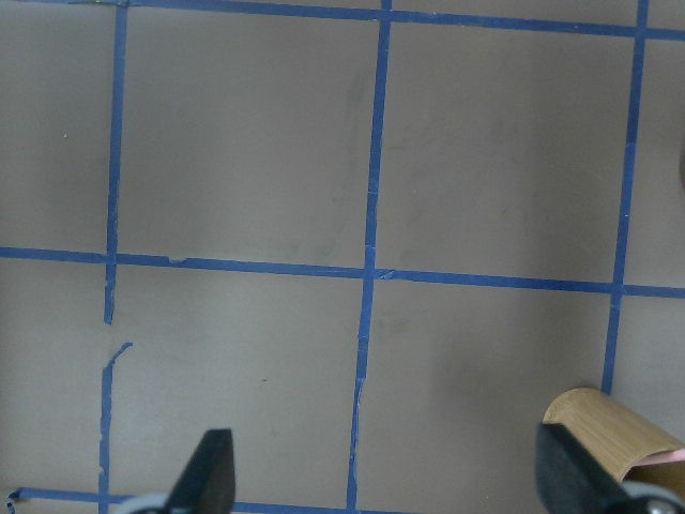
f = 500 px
Estimate depth: pixel (51,274). Tell me briefly.
The depth is 47.3 centimetres.
If you stretched a string from pixel (501,448) straight to pixel (366,130), how long would it be? Tell me briefly.
roughly 33.3 centimetres
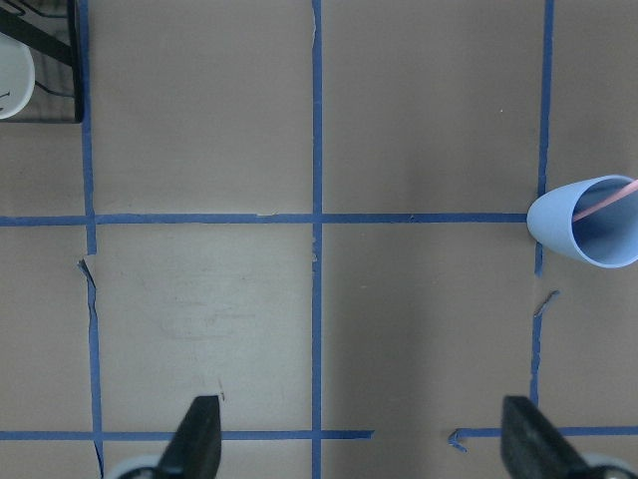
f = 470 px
Estimate depth: pixel (291,396). Tell me briefly.
The depth is 51.2 centimetres.
If you stretched a string from pixel (268,396) straight to pixel (465,153), how long would it be? Tell me briefly.
roughly 33.6 centimetres
